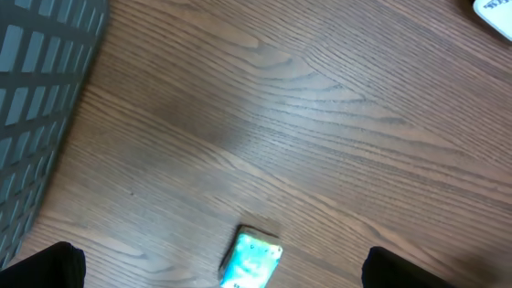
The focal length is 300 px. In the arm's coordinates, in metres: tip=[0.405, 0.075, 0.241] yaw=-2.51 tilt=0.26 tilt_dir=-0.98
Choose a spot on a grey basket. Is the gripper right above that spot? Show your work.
Grey basket: pixel (13, 38)
Going straight down, the gripper lands at: (218, 142)
Gap right in the image: about -0.111 m
Gap up in the image: about 0.081 m
Image right, in the arm's axes = (cos(yaw), sin(yaw)) = (cos(-2.51), sin(-2.51)) = (-0.807, -0.590)
Image up, in the arm's axes = (-sin(yaw), cos(yaw)) = (0.590, -0.807)
Move = gap right * image right + gap up * image up = -0.111 * (-0.807, -0.590) + 0.081 * (0.590, -0.807) = (0.137, 0.000) m
Goal = tip + move = (0.405, 0.075) + (0.137, 0.000) = (0.542, 0.075) m
Distance to move = sqrt(0.137^2 + 0.000^2) = 0.137 m
Lined up (within 0.02 m)? 0.137 >= 0.02, so no
